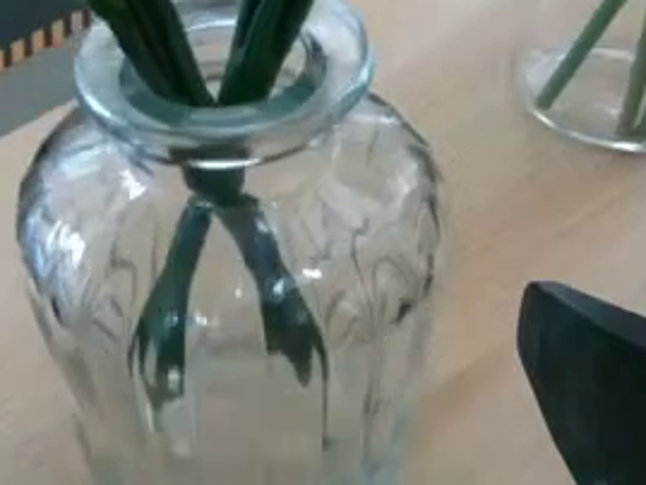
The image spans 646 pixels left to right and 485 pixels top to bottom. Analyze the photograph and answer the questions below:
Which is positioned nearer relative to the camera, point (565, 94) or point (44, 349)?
point (44, 349)

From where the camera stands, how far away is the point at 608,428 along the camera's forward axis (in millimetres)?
98

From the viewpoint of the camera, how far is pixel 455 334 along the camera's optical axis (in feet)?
0.60

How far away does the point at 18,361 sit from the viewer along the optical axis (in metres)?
0.17

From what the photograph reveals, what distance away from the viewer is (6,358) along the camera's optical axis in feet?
0.55

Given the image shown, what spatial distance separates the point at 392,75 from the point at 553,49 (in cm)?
4.8

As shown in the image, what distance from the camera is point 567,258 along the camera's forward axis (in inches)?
7.88

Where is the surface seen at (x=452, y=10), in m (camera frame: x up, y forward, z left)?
(0.080, 0.275, -0.043)

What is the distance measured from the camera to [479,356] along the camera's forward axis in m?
0.18

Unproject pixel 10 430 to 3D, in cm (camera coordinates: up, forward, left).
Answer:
(-4.0, 15.7, 6.5)

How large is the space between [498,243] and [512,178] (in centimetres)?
2.4

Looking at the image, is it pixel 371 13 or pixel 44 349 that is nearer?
pixel 44 349

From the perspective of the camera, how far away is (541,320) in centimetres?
11.1

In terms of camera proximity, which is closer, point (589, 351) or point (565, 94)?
point (589, 351)

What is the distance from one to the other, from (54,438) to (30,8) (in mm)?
2089

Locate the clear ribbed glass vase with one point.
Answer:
(226, 339)

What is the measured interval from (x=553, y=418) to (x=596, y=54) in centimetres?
13.5

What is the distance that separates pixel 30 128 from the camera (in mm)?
220
